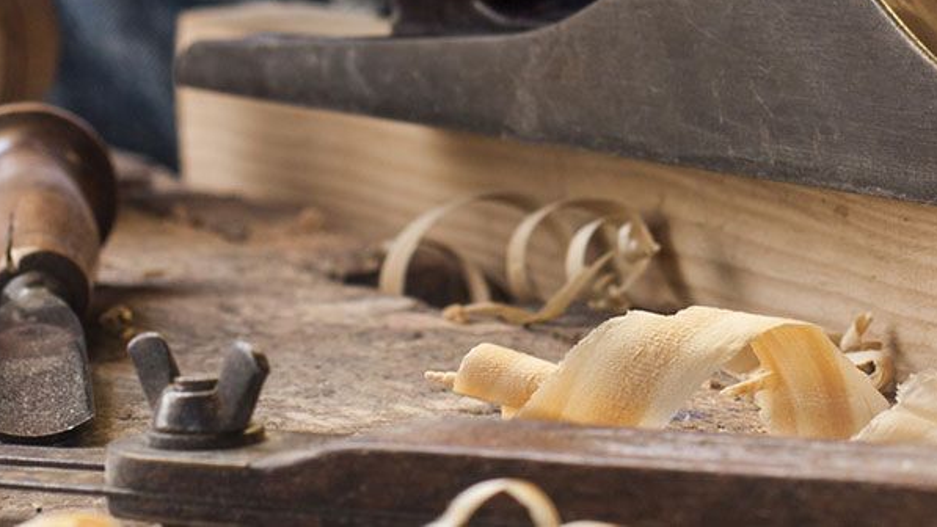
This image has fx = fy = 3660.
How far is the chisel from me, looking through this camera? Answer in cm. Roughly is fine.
About 65 cm.
